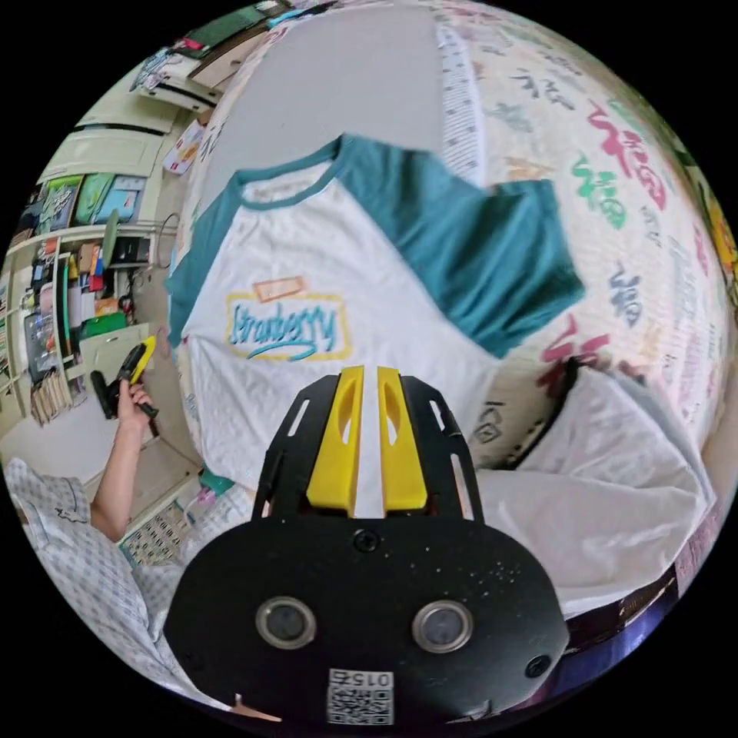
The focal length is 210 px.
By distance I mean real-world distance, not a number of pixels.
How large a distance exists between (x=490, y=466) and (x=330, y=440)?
15.25 inches

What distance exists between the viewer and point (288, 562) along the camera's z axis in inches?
1.52

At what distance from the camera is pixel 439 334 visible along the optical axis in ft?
0.947

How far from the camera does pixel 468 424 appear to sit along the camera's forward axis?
1.080 ft

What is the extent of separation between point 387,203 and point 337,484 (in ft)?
1.088

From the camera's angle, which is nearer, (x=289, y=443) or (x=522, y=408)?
(x=289, y=443)

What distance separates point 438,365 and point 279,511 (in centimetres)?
28.2

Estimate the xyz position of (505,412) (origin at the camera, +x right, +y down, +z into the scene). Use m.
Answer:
(0.223, 0.061, 0.310)

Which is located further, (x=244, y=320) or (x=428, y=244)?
(x=244, y=320)

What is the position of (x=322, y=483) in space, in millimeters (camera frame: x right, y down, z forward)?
(-15, 34, 63)

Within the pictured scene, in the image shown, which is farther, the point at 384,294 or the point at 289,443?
the point at 384,294

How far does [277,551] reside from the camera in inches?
1.59

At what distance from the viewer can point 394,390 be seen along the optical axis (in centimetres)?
10.1

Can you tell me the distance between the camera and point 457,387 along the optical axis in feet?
1.005

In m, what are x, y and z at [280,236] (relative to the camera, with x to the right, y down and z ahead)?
(-0.145, -0.227, 0.293)

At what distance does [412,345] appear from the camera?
30.0 cm

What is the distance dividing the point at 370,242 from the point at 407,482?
30.2 cm

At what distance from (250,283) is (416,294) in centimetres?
28.9

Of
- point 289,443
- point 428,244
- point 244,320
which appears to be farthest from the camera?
point 244,320

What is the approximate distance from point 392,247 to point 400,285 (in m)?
0.054

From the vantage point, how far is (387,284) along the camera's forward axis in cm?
28.3

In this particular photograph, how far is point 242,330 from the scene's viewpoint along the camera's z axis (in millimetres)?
366

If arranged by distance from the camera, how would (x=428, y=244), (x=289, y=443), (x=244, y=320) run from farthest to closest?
(x=244, y=320) > (x=428, y=244) > (x=289, y=443)
